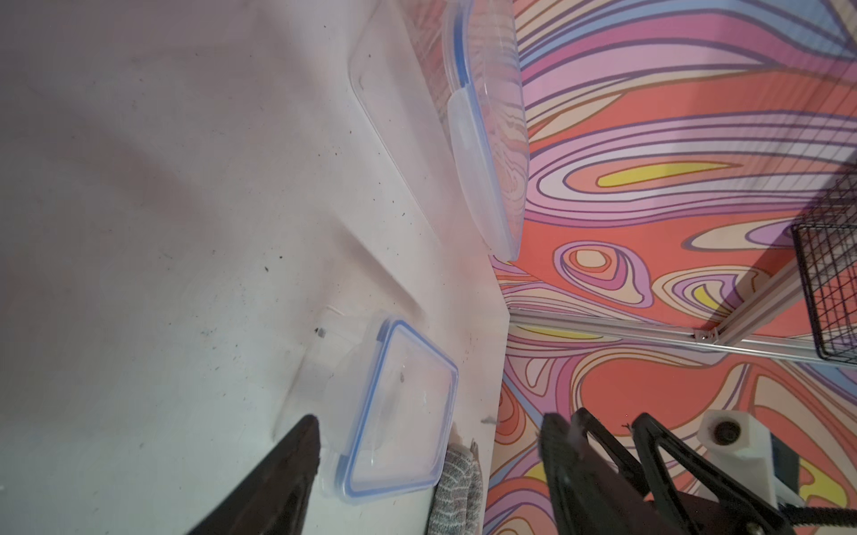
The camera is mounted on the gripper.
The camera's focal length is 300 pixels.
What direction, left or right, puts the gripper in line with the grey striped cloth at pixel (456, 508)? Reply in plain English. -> The grey striped cloth at pixel (456, 508) is positioned to the gripper's right.
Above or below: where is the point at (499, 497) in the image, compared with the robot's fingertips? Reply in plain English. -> The point at (499, 497) appears below the robot's fingertips in the image.
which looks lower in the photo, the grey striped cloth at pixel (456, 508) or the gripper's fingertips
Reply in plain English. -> The grey striped cloth at pixel (456, 508) is lower in the photo.
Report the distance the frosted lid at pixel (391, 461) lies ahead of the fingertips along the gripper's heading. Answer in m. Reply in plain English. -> The approach depth from the fingertips to the frosted lid at pixel (391, 461) is about 0.043 metres.
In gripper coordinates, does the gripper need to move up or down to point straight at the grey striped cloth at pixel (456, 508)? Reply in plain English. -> To aim directly at the grey striped cloth at pixel (456, 508), the end effector must shift, in its own frame, down.
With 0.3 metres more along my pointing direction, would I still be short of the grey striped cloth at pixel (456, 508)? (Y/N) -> N
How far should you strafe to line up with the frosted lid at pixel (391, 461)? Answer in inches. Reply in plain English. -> Taken left-right from the claw, the frosted lid at pixel (391, 461) is located 0.9 inches left.
